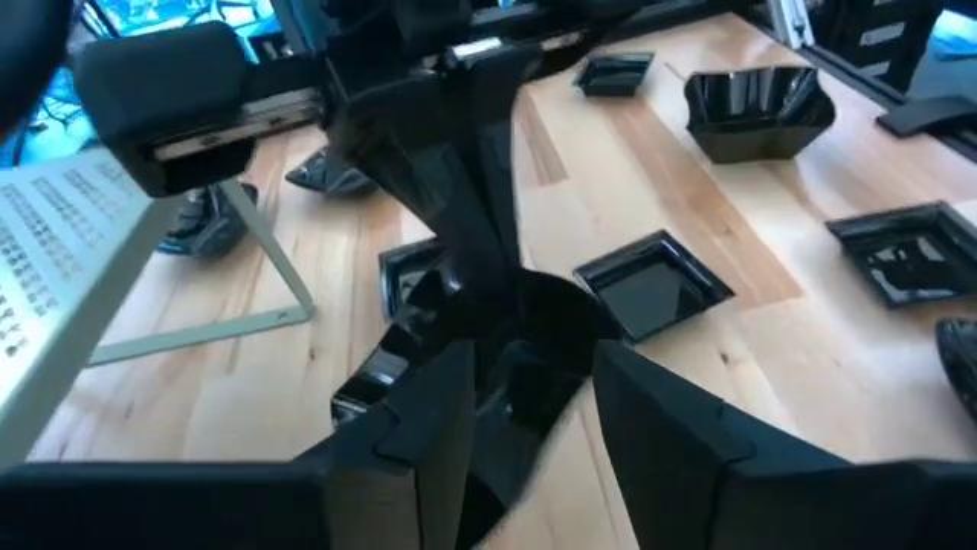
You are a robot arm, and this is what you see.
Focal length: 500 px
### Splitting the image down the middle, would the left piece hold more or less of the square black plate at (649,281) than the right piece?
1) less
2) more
1

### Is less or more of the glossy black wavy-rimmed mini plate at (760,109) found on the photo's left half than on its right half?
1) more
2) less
2

